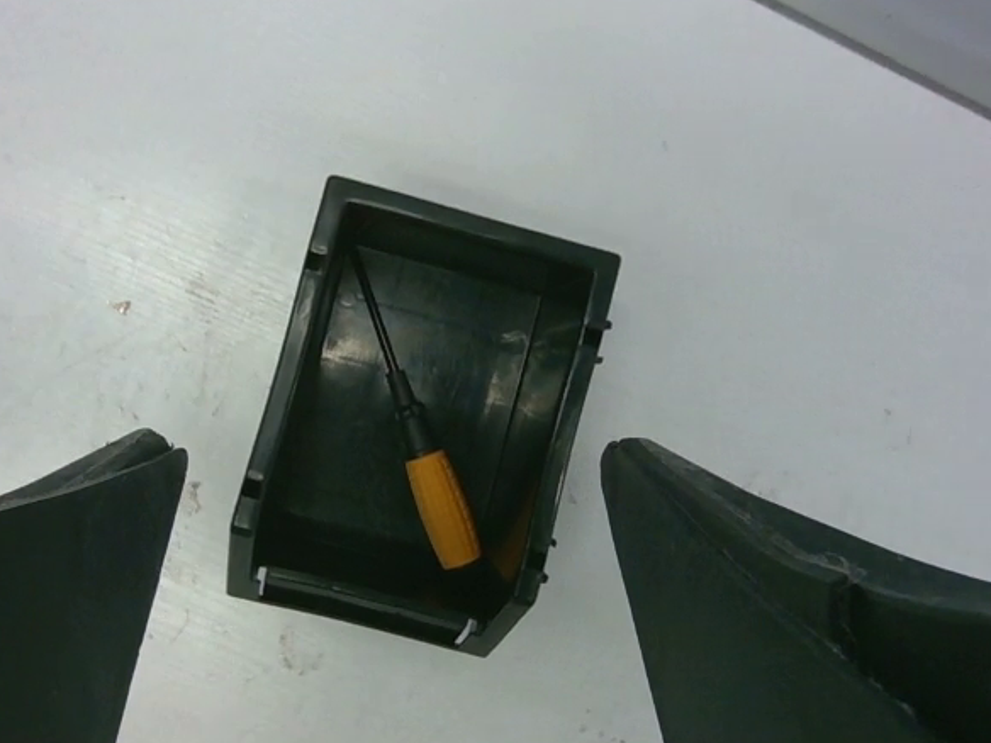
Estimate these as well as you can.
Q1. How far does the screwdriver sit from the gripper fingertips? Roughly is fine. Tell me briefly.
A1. 8 inches from the fingertips.

